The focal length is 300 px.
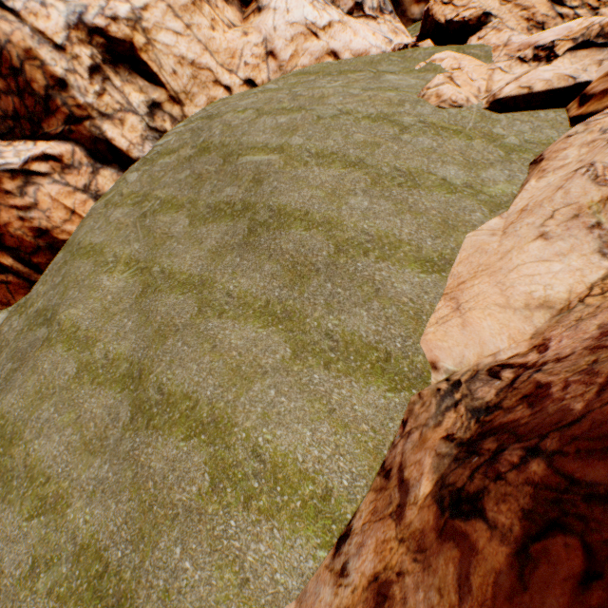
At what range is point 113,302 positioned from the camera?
34.6ft

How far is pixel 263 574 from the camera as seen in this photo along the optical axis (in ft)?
15.6

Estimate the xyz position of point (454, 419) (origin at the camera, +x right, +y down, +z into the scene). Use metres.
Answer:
(2.42, 1.86, 4.89)

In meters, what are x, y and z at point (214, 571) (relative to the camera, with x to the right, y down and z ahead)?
(-1.42, 4.23, 4.81)

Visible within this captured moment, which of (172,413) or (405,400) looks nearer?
(405,400)

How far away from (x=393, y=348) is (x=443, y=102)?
10.5 meters

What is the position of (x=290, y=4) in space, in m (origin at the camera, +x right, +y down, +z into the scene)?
(-0.92, -19.98, 20.27)

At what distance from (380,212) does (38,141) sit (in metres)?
18.4

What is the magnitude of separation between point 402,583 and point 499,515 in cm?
143

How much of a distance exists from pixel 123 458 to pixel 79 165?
16244 mm

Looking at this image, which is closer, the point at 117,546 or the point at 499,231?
the point at 117,546

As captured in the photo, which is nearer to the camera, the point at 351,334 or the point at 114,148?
the point at 351,334

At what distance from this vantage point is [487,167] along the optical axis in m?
9.52

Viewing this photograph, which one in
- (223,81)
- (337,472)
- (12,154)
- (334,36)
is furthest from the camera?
(334,36)

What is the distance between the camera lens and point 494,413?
4352mm

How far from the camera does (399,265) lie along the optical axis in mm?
7828

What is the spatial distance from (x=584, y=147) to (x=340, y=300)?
7.42m

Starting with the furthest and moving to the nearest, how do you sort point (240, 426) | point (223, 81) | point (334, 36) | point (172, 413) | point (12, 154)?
point (334, 36)
point (223, 81)
point (12, 154)
point (172, 413)
point (240, 426)

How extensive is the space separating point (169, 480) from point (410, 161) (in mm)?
10985

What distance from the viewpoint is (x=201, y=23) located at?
1786 centimetres

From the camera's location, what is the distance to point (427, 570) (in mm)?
3246

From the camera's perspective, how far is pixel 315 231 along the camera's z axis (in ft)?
29.1

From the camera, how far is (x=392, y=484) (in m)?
4.87
